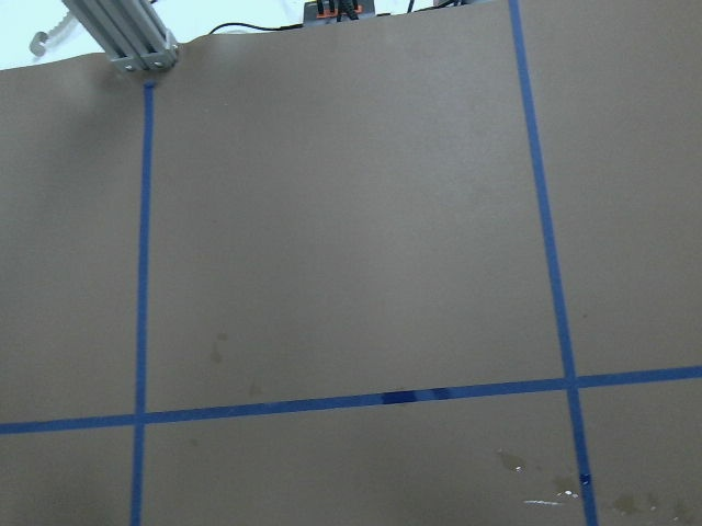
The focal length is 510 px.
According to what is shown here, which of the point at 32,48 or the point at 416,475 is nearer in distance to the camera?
the point at 416,475

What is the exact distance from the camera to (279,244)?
0.502 meters

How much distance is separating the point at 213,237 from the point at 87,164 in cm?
16.8

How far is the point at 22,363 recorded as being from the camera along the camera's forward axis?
497mm

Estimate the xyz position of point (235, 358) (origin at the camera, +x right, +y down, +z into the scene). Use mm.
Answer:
(-110, 93, 479)

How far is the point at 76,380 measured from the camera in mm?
488

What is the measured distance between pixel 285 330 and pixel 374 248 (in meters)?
0.116

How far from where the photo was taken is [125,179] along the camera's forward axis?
21.06 inches

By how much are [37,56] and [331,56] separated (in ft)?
1.511

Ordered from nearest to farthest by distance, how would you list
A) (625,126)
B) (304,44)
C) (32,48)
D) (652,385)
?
(652,385) < (625,126) < (304,44) < (32,48)

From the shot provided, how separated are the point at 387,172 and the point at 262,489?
0.320 meters

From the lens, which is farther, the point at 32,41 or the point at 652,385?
the point at 32,41

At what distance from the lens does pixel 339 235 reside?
499 mm

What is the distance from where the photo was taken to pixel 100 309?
19.80 inches

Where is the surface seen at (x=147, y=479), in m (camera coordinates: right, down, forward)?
(-0.185, 0.199, 0.460)

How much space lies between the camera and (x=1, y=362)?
49.9 centimetres

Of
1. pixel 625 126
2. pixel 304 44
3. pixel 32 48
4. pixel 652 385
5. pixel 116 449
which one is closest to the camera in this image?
pixel 652 385

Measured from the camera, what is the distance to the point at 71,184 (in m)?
0.539

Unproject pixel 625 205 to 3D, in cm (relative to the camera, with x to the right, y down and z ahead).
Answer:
(26.1, -5.3, 48.1)

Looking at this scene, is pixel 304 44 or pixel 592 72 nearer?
pixel 592 72

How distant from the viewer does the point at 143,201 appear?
1.728 ft

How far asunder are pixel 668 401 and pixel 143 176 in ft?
1.791

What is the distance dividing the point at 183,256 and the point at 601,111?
1.454 feet
